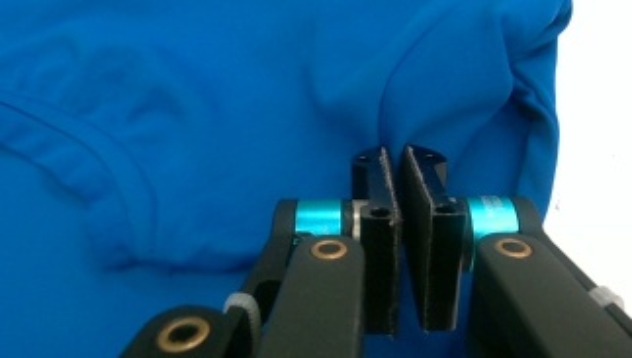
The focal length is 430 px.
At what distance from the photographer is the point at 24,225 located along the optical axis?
0.146m

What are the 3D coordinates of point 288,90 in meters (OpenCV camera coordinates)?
(-0.009, -0.030, 0.147)

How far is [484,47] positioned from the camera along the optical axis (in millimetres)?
112

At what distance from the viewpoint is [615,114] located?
120 mm

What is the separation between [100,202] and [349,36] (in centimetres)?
9.7

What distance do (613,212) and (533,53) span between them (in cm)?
4.9

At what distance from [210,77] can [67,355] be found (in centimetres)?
9.9

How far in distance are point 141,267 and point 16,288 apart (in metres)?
0.048

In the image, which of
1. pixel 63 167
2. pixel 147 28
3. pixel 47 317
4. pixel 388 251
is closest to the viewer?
pixel 388 251

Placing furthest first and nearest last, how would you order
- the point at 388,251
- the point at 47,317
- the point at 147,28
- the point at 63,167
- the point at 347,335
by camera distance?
the point at 147,28, the point at 63,167, the point at 47,317, the point at 388,251, the point at 347,335

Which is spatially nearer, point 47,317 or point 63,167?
point 47,317

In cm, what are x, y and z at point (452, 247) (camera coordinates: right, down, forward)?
(2.7, 1.4, 8.2)

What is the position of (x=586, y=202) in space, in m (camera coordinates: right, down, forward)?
(0.074, 0.006, 0.109)

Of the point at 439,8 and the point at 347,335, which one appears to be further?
the point at 439,8

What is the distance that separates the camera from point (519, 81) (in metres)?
0.113

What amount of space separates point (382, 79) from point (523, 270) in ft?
0.252

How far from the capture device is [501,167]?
0.106 meters

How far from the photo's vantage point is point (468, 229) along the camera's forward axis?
0.271 ft

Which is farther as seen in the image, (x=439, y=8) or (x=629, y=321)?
(x=439, y=8)

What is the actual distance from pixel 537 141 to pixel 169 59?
0.136m

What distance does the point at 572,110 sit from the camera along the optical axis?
0.123m

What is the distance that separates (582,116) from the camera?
0.400 ft

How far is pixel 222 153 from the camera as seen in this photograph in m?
0.138
